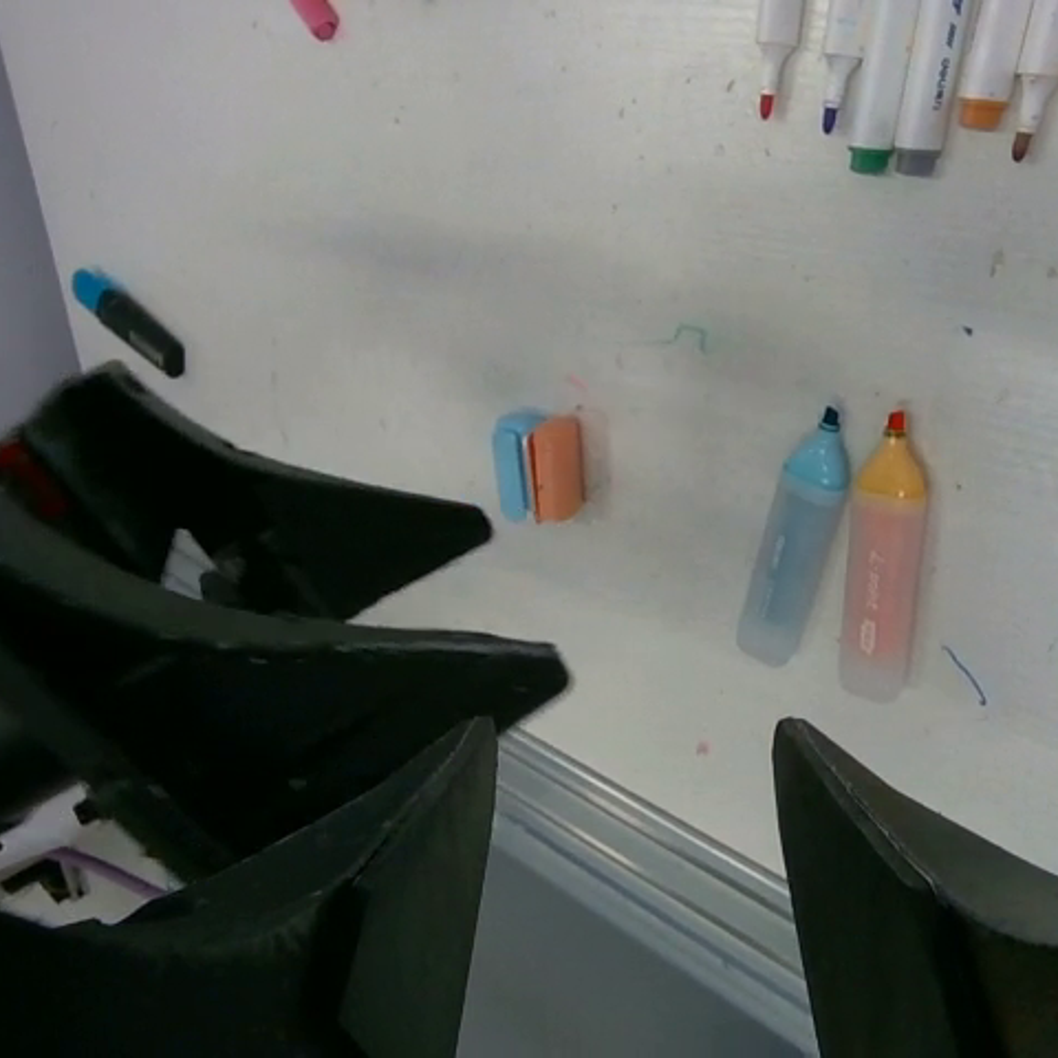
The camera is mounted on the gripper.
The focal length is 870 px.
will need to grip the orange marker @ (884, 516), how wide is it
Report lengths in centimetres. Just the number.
2.3
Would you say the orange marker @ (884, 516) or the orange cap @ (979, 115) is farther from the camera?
orange marker
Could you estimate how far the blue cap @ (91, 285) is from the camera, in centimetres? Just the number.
56.3
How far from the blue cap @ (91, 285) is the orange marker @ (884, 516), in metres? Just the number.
0.548
